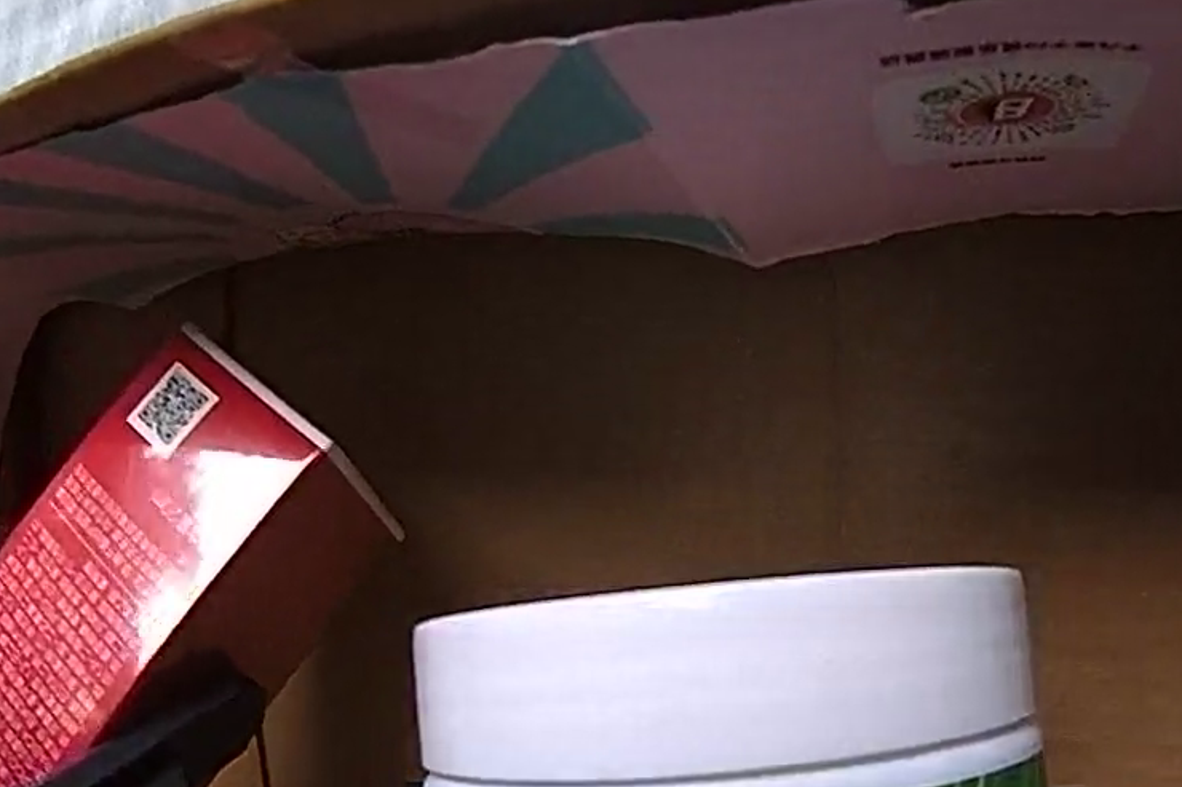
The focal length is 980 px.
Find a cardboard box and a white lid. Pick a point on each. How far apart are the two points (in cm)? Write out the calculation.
Cardboard box: pixel (1077, 403), depth ≈ 16.0 cm
White lid: pixel (820, 669), depth ≈ 7.9 cm
Offset across the image ≈ 6.2 cm
Depth offset = 16.0 - 7.9 = 8.1 cm
Total distance = √(offset across the image² + depth offset²) = √(6.2² + 8.1²) = 10.2 cm
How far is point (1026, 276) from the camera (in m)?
0.158
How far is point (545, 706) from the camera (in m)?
0.081
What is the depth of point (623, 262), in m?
0.171
